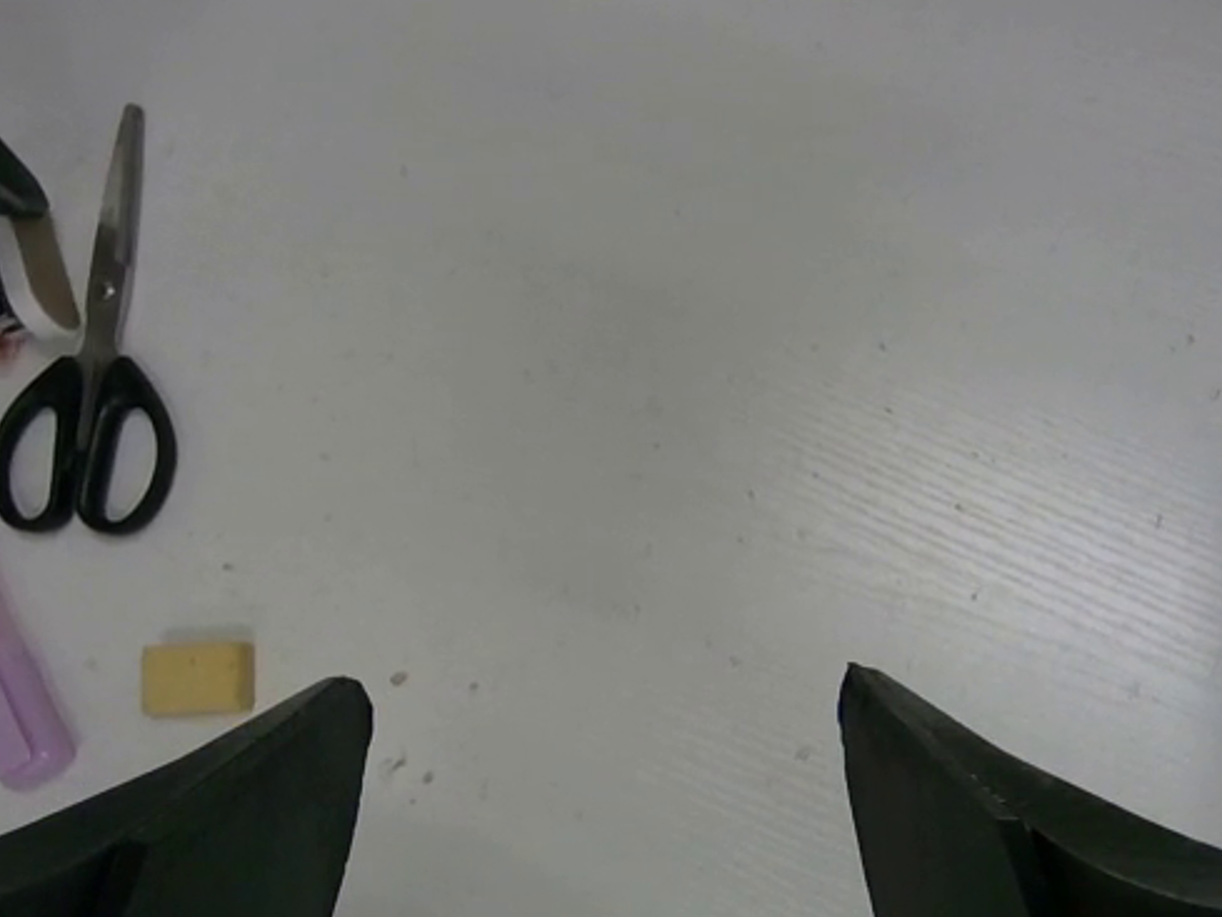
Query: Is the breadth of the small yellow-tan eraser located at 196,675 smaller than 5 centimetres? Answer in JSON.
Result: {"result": true}
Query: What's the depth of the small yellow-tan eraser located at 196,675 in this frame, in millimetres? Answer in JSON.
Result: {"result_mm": 309}
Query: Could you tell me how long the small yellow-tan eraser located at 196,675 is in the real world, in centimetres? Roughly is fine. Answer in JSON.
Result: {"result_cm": 4}
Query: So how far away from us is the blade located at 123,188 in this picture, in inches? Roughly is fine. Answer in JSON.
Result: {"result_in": 14}
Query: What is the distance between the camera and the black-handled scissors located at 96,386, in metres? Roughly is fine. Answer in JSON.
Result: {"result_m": 0.33}
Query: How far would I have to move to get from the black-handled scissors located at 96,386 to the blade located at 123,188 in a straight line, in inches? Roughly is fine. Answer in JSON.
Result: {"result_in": 3}
